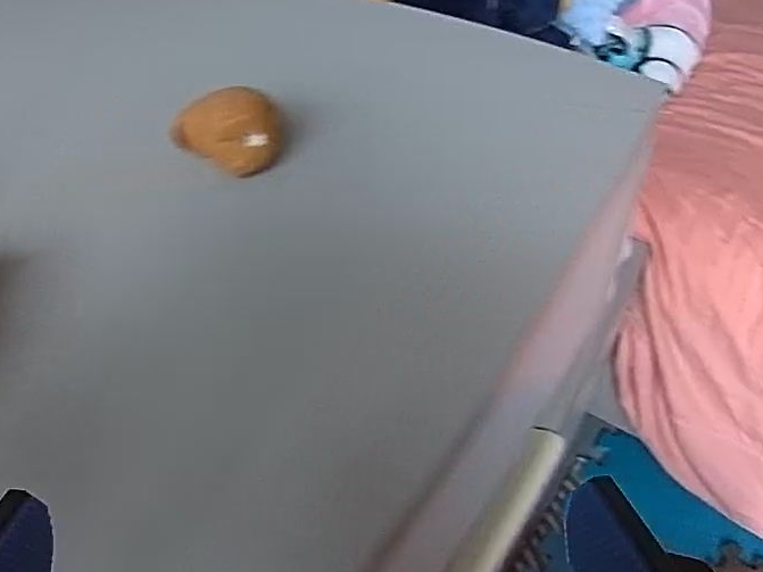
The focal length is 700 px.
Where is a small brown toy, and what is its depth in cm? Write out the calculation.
Position in the image: (237, 124)
Opposite edges: (214, 163), (253, 88)
Size in pixels = √((253 - 214)² + (163 - 88)²) = 85 px
Physical size ≈ 3.4 cm
Depth = focal length × physical size / size in pixels = 700 × 3.4 / 85 = 28.0 cm
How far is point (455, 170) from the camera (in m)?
0.28
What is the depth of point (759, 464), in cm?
73.0
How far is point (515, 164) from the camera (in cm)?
28.1
